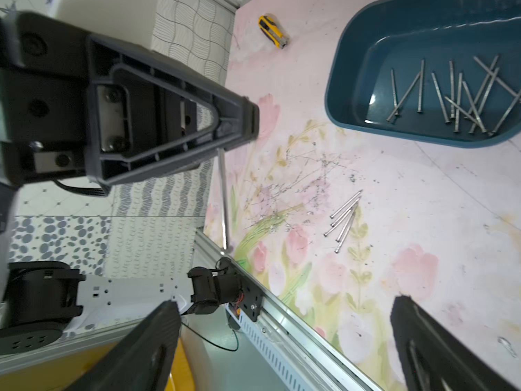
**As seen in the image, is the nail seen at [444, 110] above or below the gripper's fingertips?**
above

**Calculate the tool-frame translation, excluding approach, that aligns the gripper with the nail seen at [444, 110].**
right by 20.6 centimetres / up by 2.7 centimetres

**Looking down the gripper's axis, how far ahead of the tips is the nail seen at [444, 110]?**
approx. 24.5 centimetres

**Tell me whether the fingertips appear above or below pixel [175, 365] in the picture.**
above

